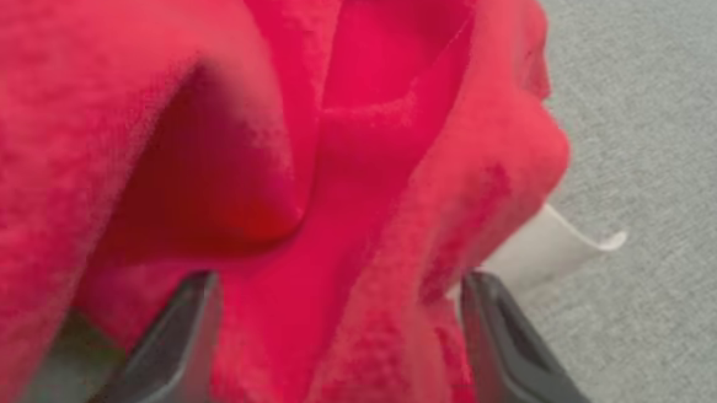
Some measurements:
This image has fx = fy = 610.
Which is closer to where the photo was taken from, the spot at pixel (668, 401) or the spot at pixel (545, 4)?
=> the spot at pixel (668, 401)
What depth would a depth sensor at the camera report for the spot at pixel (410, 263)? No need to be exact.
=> 93 mm
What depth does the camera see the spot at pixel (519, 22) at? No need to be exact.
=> 125 mm
